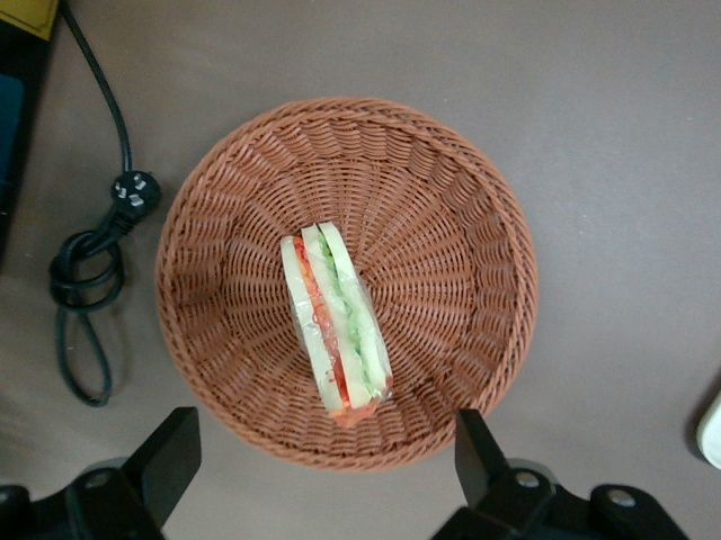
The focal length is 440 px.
Give me the depth of the plug located at (135, 195). (Unit: cm) A rough figure will do. Answer in a sentence.
The plug located at (135, 195) has a depth from the camera of 35 centimeters.
Find out if the spot at pixel (175, 55) is farther than 17 centimeters from the camera
(yes/no)
yes
how far is it the spot at pixel (427, 314) to the basket located at (451, 201)
(Unit: cm) A rough figure will do. Answer in a sentence.
In the real scene, the spot at pixel (427, 314) and the basket located at (451, 201) are separated by 10 centimeters, point to point.
How much further from the lens than the sandwich located at (335, 326) is the basket located at (451, 201)? (Unit: cm) A rough figure will do. Answer in a sentence.
Behind the sandwich located at (335, 326), at a greater camera distance, sits the basket located at (451, 201), by 5 centimeters.
Report the point-to-point distance between the sandwich located at (335, 326) and the plug located at (135, 195). (Unit: cm) A rough figure will do. Answer in a sentence.
Going straight from the sandwich located at (335, 326) to the plug located at (135, 195) covers 20 centimeters.
what depth is the spot at pixel (383, 306) at
(Unit: cm) A rough figure will do. Answer in a sentence.
The spot at pixel (383, 306) has a depth from the camera of 38 centimeters.
How far into the scene is the spot at pixel (456, 389), counting from the camera? (Unit: cm) A rough figure will do. Answer in a sentence.
Seen from the camera, the spot at pixel (456, 389) lies at a depth of 37 centimeters.
